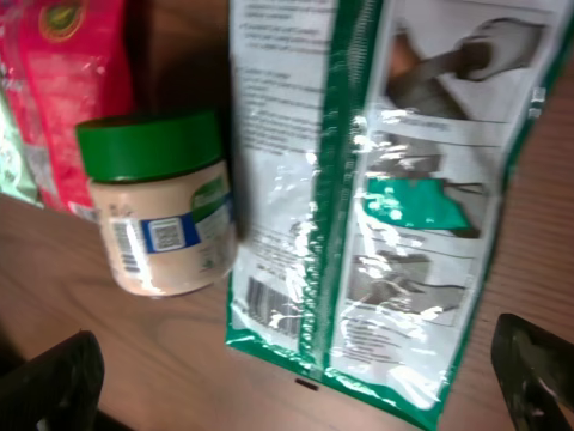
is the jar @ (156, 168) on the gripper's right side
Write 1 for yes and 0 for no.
0
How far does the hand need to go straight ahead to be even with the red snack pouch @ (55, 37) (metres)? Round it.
The remaining forward travel before the fingers are even with the red snack pouch @ (55, 37) is 0.14 m.
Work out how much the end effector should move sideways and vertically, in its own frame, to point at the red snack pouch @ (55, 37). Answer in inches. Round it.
To line the gripper up with the red snack pouch @ (55, 37) in its own frame, it should move 5 in left and 3 in up.
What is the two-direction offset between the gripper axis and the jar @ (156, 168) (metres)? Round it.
In the gripper's own frame, pointing the fingers straight at the jar @ (156, 168) calls for a shift of 0.06 m left and 0.02 m up.
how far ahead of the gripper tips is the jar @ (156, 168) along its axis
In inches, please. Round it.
The remaining forward travel before the fingers are even with the jar @ (156, 168) is 3 in.
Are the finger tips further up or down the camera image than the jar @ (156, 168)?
In the camera image, the finger tips appear further down.
